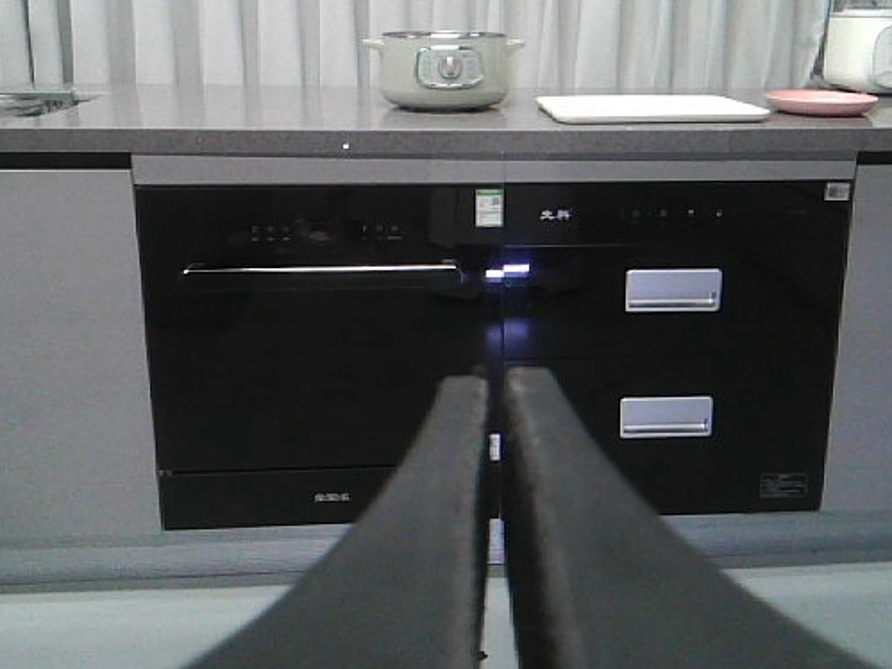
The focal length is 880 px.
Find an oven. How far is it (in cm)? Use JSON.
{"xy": [315, 337], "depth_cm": 146.0}
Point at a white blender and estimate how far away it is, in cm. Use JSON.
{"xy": [883, 6], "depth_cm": 188.7}
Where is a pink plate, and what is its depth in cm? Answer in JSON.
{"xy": [823, 102], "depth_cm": 154.7}
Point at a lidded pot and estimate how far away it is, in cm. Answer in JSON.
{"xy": [442, 68], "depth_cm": 152.4}
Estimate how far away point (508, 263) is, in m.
1.459
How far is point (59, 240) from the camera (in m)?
1.384
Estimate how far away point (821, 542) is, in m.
1.638
